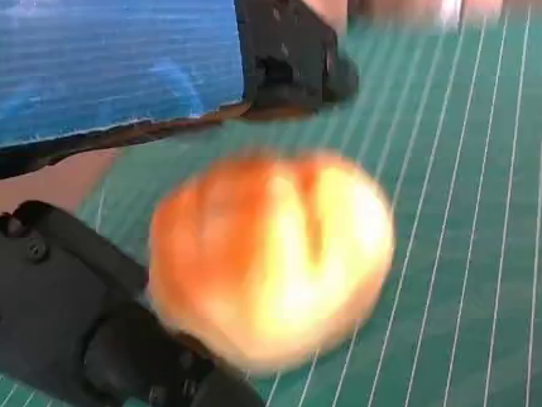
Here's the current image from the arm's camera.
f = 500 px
pixel (258, 307) observed depth: 119 mm.
distance from camera to pixel (533, 335): 141 mm.
deeper object, pixel (433, 205) vs pixel (447, 381): Pixel (433, 205).
farther from viewpoint pixel (540, 292) vs pixel (531, 81): Pixel (531, 81).
estimated depth of pixel (197, 295): 122 mm.
